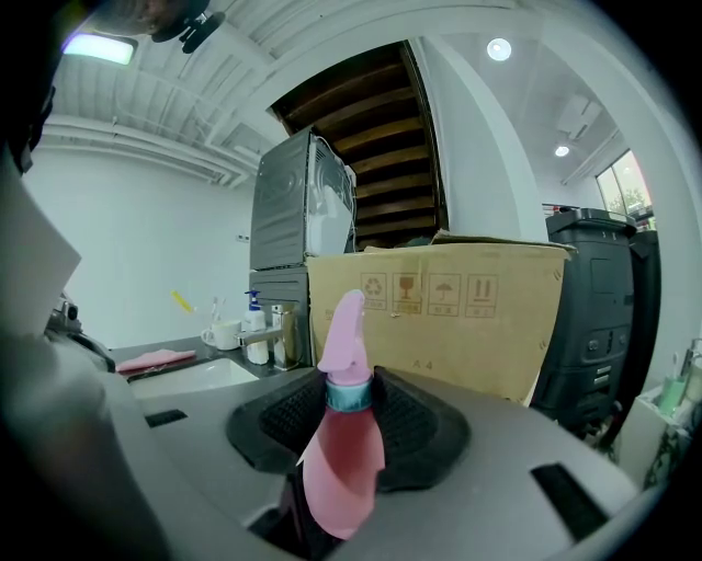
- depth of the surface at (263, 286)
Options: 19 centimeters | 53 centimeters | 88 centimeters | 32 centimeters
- 88 centimeters
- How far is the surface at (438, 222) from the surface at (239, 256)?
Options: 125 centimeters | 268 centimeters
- 268 centimeters
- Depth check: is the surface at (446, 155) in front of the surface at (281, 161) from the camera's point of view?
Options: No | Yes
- No
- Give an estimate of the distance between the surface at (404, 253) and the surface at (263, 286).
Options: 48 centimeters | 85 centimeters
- 85 centimeters
